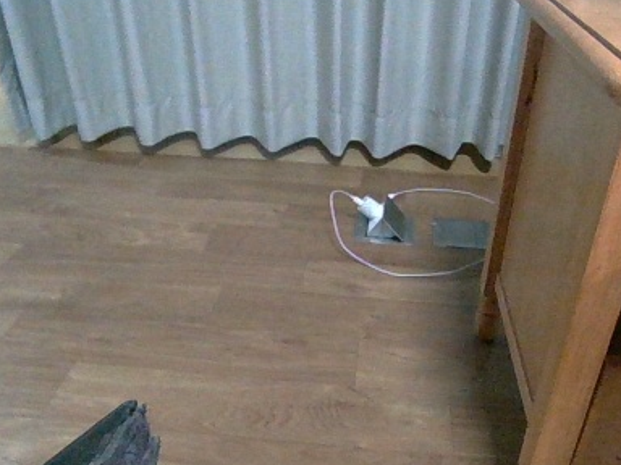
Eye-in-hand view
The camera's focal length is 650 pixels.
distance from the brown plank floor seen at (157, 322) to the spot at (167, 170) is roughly 62 cm
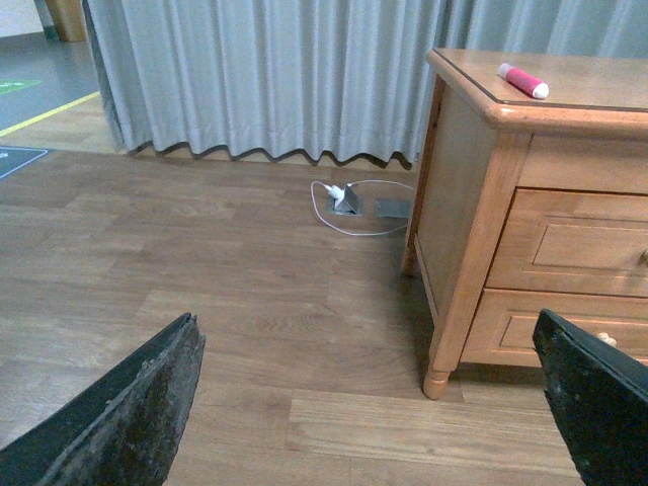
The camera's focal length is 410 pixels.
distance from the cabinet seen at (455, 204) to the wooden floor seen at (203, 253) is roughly 70 cm
